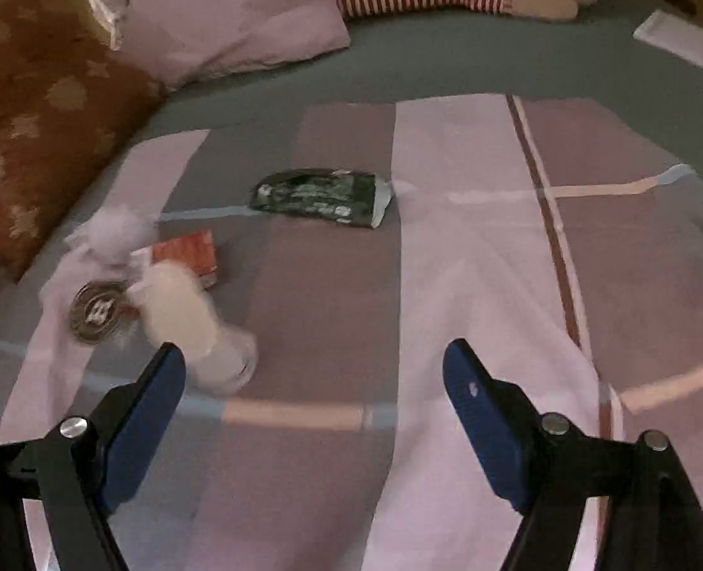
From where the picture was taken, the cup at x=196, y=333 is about 20.8 cm away.
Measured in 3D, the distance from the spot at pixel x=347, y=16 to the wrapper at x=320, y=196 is 63.7 cm.
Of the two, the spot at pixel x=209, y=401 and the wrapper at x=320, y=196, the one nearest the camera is the spot at pixel x=209, y=401.
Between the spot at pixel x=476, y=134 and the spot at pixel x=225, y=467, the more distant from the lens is the spot at pixel x=476, y=134.
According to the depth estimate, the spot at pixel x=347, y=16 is 72.2 cm from the camera.
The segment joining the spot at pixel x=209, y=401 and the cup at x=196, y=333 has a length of 8.6 cm.
